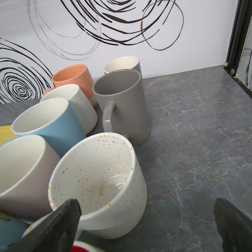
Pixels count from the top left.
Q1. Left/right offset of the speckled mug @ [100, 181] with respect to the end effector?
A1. left 0.070 m

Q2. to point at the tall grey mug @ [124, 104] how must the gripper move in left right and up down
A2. left 0.031 m, then up 0.019 m

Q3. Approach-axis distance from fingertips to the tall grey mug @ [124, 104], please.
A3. 0.138 m

